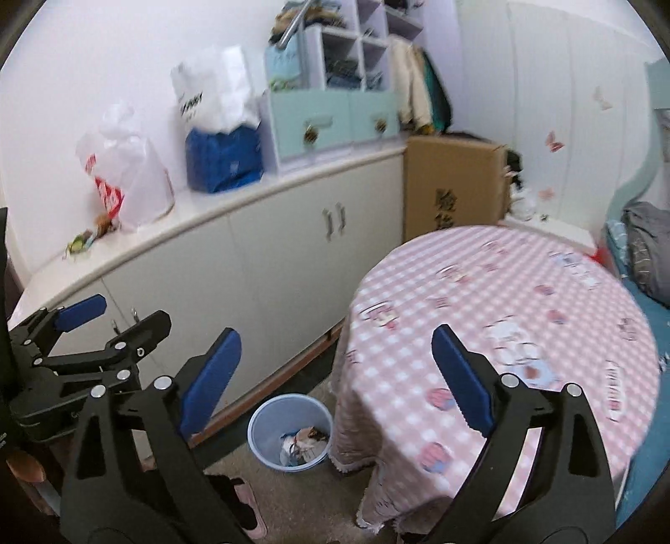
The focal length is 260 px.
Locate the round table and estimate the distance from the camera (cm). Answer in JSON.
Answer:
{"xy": [503, 335], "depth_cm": 27.2}

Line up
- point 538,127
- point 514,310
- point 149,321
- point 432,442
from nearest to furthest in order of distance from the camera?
1. point 149,321
2. point 432,442
3. point 514,310
4. point 538,127

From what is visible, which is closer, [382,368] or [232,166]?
[382,368]

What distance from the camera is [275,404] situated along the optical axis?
670mm

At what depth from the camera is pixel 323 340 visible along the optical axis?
1147 millimetres

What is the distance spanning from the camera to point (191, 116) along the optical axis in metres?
0.66

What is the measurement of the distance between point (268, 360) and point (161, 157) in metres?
0.92

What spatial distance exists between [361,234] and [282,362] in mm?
634

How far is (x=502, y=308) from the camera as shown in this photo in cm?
31.3

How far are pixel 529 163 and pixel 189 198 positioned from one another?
72.64 inches

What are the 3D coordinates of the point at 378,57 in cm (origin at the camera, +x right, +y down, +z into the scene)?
(21.9, -105.7, 104.5)

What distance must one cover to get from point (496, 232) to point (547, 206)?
1.30 metres

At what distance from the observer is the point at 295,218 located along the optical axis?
819 millimetres

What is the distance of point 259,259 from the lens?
30.04 inches

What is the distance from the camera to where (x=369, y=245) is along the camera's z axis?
118.0 centimetres

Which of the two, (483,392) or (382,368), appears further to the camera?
(382,368)

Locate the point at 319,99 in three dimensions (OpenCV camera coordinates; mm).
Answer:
(-64, -587, 828)

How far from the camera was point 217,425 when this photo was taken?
78.8cm
